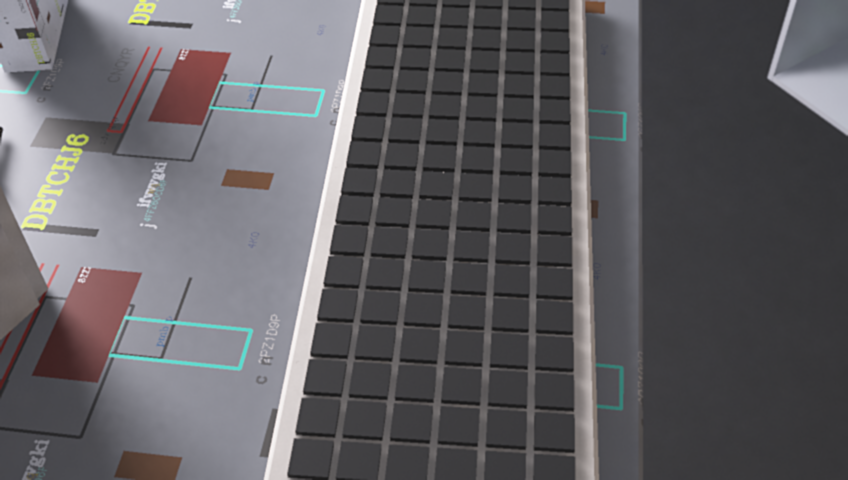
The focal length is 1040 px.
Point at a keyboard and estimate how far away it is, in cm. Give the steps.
Location: (451, 256)
Edge pixels: (313, 240), (591, 240)
Span in the image = 591 - 313 = 278 px
Real span ≈ 12.9 cm
Depth = focal length × real span / span in the image = 1040 × 12.9 / 278 = 48.3 cm
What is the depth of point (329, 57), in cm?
59.4
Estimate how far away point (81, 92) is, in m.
0.578
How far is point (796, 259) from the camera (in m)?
1.454
